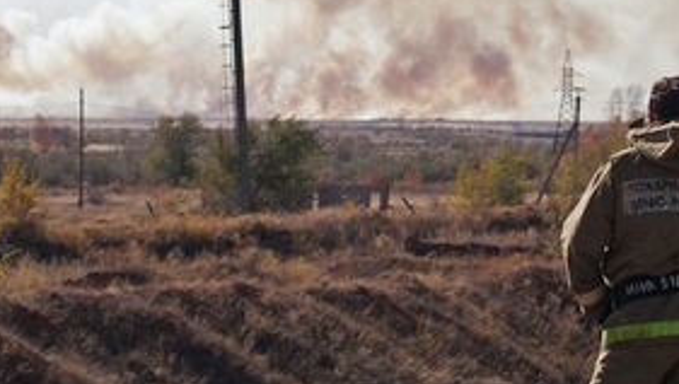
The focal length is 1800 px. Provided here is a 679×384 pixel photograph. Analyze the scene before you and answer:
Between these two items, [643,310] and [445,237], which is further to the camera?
[445,237]

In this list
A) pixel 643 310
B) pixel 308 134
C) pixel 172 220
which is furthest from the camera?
pixel 308 134

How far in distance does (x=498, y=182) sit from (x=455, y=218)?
12467mm

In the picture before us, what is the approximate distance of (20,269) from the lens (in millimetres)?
26401

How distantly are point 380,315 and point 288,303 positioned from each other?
1.31m

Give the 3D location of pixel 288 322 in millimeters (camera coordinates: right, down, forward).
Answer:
(-572, 1468, 20255)

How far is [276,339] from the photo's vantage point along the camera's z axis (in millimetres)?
19627

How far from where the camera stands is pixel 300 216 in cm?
3816

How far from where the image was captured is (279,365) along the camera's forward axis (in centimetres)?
1913

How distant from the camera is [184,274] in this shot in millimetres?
26725

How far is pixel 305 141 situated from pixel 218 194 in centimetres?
367

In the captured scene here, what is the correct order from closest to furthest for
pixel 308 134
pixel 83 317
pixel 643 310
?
pixel 643 310
pixel 83 317
pixel 308 134

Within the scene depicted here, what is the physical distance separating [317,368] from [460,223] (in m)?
20.9

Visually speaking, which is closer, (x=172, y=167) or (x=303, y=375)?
(x=303, y=375)

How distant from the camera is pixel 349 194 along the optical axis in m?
66.1

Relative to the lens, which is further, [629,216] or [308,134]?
[308,134]

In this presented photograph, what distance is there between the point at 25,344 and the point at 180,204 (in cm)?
3329

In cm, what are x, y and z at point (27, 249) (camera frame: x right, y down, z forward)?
(-557, 104, 3198)

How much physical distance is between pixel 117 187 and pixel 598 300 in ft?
221

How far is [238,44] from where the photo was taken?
140 ft

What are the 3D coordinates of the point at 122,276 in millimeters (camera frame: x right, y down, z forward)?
(-3036, 1181, 25040)

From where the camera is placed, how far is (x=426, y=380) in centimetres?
1969

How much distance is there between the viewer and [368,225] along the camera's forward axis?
1454 inches
